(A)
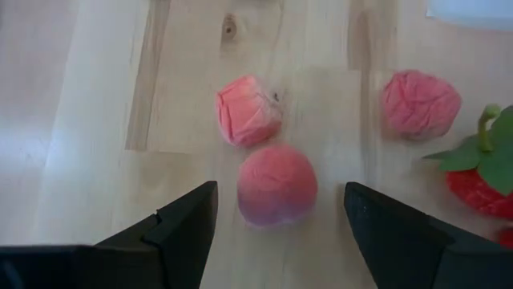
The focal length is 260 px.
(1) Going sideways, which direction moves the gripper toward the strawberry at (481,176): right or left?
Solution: Right
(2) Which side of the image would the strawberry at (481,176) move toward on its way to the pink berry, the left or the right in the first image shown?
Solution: Left
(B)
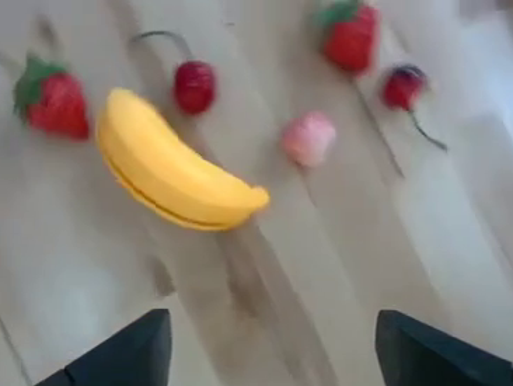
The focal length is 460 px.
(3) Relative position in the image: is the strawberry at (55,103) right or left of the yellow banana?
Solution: Left
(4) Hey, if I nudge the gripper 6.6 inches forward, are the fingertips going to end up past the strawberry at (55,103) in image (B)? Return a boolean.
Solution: True
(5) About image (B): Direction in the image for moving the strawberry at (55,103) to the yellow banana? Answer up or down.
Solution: Down
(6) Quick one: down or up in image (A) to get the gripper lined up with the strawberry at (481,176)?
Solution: Up
